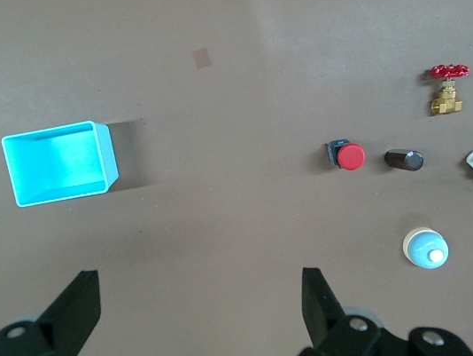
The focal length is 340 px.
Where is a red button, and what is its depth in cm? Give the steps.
Location: (352, 154)
Edges: (337, 156), (364, 156)
Span in the image = 364 − 337 = 27 px
True span ≈ 3.7 cm
Depth = focal length × true span / span in the image = 340 × 3.7 / 27 = 46.6 cm
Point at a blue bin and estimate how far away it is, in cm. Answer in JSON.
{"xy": [63, 162], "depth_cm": 57.8}
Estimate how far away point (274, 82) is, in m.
0.550
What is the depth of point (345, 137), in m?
0.556
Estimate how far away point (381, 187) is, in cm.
56.2
